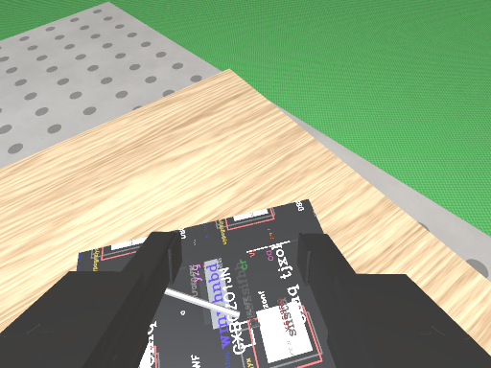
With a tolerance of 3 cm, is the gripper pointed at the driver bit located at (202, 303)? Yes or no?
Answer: No.
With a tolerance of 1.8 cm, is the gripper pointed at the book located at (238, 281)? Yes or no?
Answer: No.
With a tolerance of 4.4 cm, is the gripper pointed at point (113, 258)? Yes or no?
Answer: No.
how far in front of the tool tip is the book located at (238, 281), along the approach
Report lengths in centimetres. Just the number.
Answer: 3.6
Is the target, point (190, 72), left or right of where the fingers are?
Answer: left
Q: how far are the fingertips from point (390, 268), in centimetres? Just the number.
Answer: 12.9
